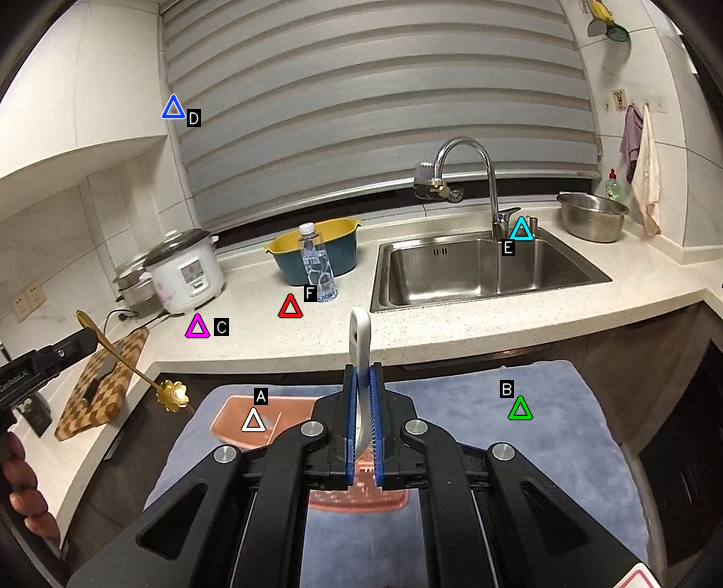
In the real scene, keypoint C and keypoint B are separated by 30.3 in, point to point.
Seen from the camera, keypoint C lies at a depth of 26.8 in.
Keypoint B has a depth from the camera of 13.0 in.
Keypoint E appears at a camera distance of 32.6 in.
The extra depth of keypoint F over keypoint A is 14.6 in.
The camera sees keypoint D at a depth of 29.3 in.
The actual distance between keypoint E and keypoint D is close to 57.5 in.
